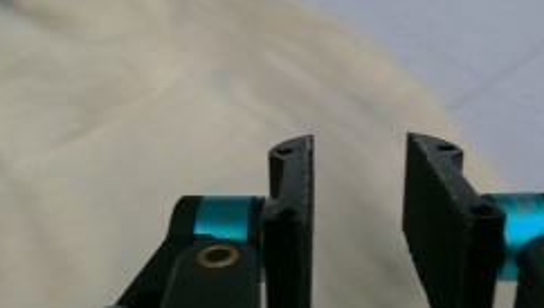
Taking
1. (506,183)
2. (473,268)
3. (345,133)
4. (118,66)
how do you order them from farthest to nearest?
(118,66) → (345,133) → (506,183) → (473,268)

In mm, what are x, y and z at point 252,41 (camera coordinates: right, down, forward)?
(-8, -48, 212)

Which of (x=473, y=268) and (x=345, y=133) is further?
(x=345, y=133)

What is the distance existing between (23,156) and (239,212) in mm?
155

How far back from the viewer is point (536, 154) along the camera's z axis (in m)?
0.154

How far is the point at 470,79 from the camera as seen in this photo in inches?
6.89

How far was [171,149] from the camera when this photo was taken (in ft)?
0.628

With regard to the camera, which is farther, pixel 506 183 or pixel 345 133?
pixel 345 133

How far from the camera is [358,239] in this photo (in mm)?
153

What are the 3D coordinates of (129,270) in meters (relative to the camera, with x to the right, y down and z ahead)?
(-0.047, 0.039, 0.167)

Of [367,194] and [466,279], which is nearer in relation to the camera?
[466,279]

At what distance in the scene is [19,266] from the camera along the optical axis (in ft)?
0.585

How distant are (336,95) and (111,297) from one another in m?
0.106

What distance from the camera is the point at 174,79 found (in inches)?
8.30

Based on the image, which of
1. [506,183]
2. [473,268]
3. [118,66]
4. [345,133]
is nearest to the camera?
[473,268]

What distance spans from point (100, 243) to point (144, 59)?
0.085 metres

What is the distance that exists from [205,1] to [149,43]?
1.33 inches

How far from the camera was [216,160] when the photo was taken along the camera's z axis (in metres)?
0.183

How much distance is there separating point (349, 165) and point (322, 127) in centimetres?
2.0

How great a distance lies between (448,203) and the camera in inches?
3.12

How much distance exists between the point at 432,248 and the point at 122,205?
5.00 inches

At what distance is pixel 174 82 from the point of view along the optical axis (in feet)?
0.689

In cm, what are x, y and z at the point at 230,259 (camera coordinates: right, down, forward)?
(-0.6, 1.4, 6.7)
